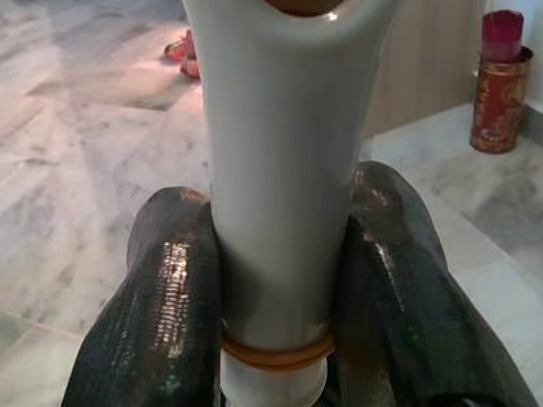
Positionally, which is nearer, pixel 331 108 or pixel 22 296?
pixel 331 108

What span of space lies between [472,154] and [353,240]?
132.0 centimetres

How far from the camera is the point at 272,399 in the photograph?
10.5 cm

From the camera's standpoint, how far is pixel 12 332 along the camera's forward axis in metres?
1.069

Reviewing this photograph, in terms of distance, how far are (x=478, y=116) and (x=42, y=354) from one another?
1040 mm

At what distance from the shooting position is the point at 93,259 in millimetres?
1195

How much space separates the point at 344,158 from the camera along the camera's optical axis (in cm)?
7.2

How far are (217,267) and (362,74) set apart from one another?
0.104ft

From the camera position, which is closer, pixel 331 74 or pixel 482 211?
pixel 331 74

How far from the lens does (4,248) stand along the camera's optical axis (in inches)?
49.69

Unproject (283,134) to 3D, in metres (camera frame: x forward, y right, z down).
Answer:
(0.066, 0.001, -0.008)

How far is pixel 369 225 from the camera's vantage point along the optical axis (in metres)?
0.082

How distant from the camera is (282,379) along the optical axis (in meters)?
0.100

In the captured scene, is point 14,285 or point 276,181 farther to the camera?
point 14,285

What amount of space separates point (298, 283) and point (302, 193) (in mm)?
17

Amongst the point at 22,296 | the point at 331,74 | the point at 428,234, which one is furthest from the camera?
the point at 22,296

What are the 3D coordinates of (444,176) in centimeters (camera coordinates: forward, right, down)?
(126.8, 38.4, -6.2)

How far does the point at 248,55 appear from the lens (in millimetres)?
61

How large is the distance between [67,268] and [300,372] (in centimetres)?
117.9

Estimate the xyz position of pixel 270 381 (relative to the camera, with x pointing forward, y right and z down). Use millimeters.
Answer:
(99, 0, 31)

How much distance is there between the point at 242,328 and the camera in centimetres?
8.9

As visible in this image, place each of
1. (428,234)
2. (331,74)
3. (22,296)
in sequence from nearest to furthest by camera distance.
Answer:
(331,74) < (428,234) < (22,296)
